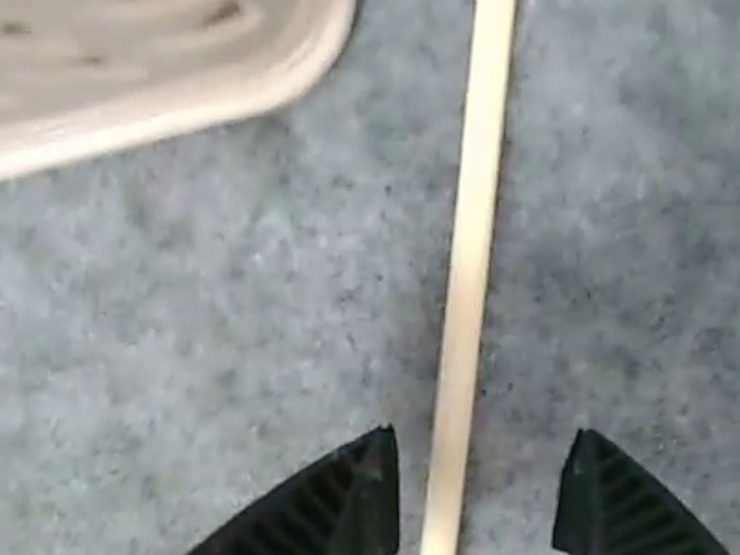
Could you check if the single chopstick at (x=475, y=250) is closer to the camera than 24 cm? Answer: yep
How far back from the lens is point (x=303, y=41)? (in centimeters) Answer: 12.7 cm
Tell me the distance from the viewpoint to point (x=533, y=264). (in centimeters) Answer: 12.6 cm
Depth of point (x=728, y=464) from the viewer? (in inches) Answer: 4.9 in
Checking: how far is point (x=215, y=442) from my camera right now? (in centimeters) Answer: 13.6 cm
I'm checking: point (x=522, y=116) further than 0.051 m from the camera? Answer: yep
